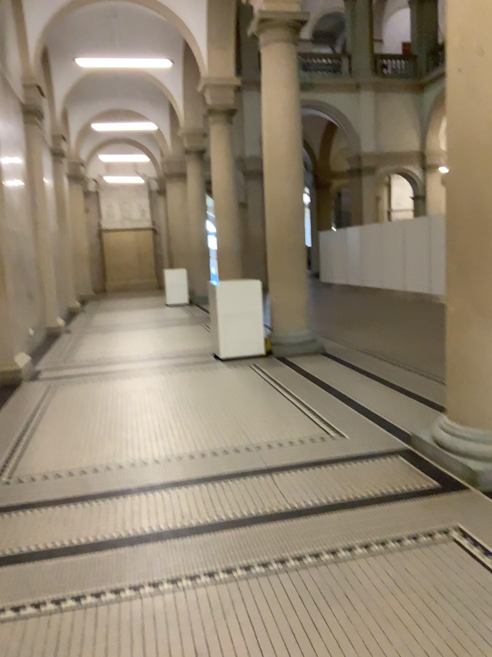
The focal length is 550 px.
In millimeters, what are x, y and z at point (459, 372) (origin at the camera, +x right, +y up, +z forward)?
(1256, -259, 3247)

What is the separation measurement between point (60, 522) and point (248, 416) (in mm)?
1909

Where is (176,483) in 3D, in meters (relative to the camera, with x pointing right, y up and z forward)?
(-0.43, -0.95, 3.39)

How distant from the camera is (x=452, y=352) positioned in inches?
129

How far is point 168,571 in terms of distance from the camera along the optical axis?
2.46m

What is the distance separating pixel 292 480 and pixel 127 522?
0.99 meters

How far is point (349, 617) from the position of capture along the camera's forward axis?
2076mm

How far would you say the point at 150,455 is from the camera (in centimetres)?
392

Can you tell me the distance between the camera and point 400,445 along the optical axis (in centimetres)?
378

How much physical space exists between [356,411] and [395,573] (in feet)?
7.22

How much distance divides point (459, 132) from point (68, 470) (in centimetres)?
322

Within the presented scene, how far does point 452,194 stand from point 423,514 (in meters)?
1.77

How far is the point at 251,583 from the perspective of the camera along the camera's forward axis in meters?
2.32

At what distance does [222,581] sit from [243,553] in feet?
0.74

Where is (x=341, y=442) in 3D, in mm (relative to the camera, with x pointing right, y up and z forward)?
(672, -802, 3899)

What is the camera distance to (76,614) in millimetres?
2193

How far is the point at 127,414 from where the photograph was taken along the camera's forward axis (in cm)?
478

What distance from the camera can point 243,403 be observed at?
488 centimetres
